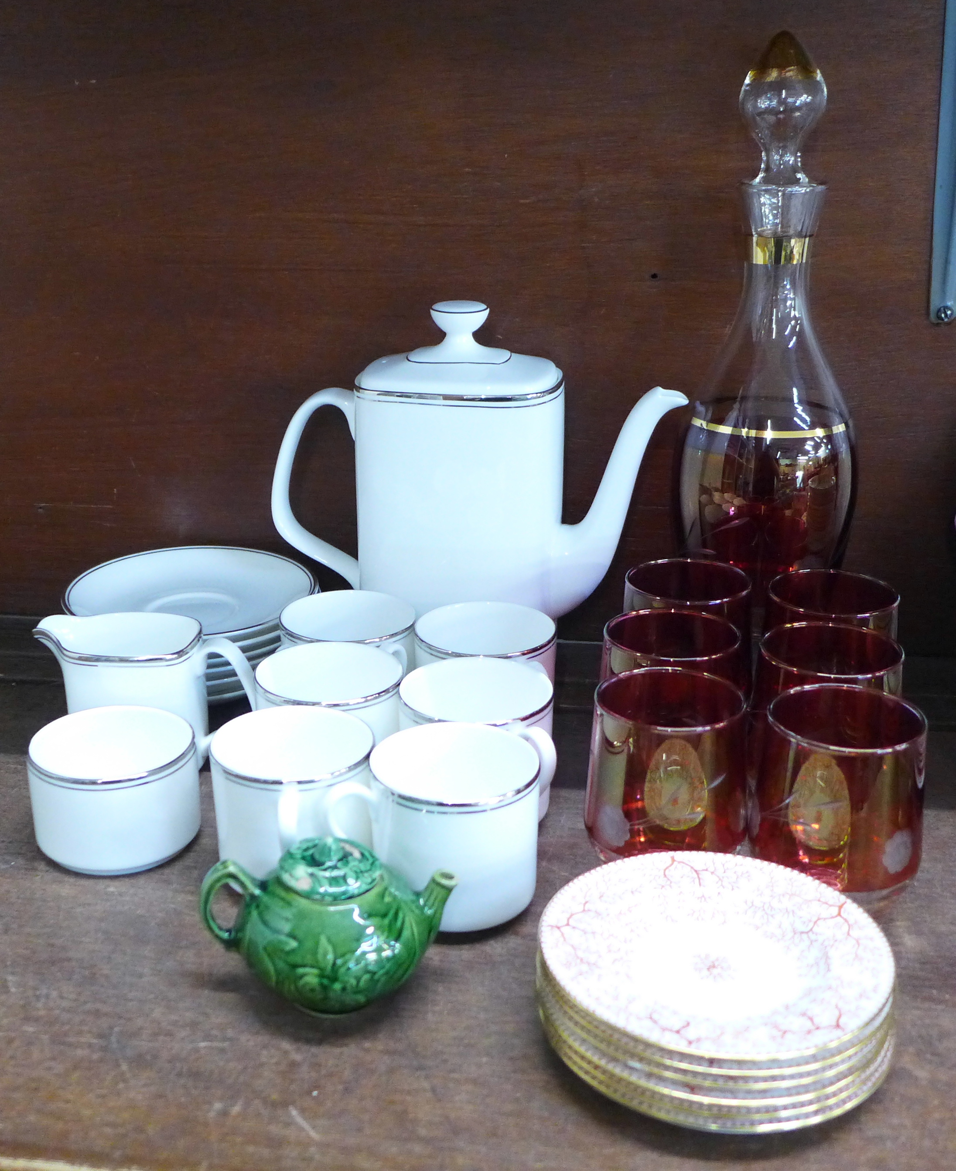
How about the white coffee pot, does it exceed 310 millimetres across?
no
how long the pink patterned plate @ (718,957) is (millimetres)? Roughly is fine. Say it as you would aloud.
one hundred thirty-eight millimetres
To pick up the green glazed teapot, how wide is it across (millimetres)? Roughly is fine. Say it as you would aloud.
ninety millimetres
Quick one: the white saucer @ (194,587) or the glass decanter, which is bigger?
the glass decanter
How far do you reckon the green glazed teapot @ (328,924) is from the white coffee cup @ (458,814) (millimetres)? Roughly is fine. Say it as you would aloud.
seventy-two millimetres
